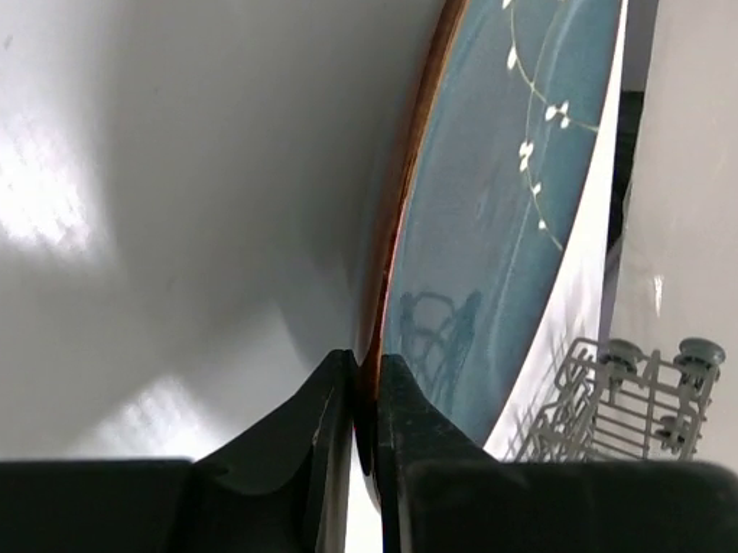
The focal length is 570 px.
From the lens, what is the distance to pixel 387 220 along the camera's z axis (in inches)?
6.90

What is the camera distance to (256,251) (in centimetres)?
15.1

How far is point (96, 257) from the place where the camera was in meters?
0.12

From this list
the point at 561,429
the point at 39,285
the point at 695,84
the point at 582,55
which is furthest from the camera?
the point at 561,429

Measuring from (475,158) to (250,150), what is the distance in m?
0.10

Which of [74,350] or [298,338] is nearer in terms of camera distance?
[74,350]

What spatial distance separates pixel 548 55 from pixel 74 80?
175 millimetres

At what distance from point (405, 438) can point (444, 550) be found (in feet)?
0.19

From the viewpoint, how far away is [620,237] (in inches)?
18.24

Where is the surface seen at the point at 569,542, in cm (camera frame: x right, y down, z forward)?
(1.1, 1.4, 3.0)

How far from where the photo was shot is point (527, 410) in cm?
38.1

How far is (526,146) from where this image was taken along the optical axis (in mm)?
235

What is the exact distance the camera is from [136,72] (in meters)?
0.12

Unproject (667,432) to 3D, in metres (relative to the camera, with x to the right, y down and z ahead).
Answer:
(0.254, 0.133, 0.465)

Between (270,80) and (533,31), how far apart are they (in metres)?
0.11

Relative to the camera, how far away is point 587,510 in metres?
0.03

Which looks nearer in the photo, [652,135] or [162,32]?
[162,32]

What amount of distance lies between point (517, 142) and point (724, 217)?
0.866ft

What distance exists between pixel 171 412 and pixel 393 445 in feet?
0.26

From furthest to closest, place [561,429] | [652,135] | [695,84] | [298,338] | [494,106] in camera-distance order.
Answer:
[561,429]
[652,135]
[695,84]
[494,106]
[298,338]

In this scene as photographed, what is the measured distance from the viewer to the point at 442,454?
0.08 meters

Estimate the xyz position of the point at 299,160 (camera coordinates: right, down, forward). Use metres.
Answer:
(-0.019, -0.031, 0.156)

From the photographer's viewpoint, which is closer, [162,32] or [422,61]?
[162,32]
